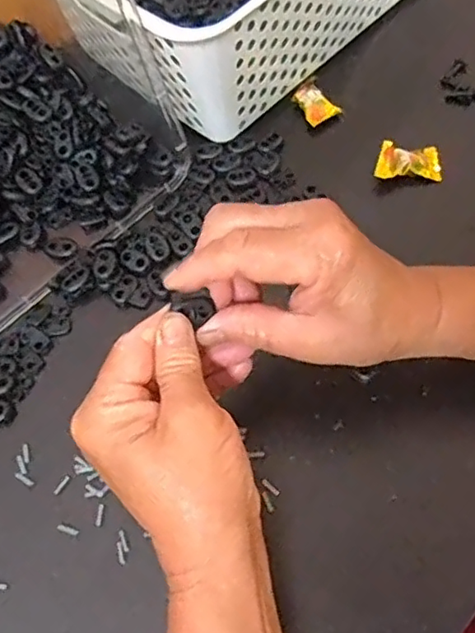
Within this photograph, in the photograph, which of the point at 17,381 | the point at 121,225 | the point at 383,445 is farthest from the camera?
the point at 383,445

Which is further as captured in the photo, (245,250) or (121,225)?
(121,225)

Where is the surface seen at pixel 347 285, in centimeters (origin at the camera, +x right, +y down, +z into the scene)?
(4.6, -1.3, 25.5)

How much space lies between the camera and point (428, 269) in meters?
0.307

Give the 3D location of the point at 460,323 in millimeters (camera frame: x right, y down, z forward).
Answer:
(105, 3, 286)

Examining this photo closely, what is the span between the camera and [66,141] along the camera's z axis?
1.391ft

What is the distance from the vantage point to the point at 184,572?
0.252 metres

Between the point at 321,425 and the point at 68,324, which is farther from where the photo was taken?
the point at 321,425

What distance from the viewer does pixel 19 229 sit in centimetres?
42.1

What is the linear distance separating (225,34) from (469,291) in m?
0.207

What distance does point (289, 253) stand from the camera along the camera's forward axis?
252 millimetres

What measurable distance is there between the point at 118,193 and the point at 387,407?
0.253 metres

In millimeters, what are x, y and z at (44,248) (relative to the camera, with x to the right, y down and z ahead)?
(-129, -46, 418)

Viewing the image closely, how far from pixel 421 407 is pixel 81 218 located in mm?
284

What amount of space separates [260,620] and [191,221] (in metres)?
0.247

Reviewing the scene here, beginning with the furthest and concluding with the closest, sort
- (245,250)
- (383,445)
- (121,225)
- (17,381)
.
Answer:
(383,445), (121,225), (17,381), (245,250)

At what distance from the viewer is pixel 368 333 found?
10.59 inches

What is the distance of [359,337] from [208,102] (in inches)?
8.66

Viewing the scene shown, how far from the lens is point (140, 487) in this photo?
0.820 feet

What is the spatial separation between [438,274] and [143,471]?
0.167 metres

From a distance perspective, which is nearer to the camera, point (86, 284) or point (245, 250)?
point (245, 250)

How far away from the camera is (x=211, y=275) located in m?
0.266

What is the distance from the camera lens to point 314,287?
25.7 centimetres
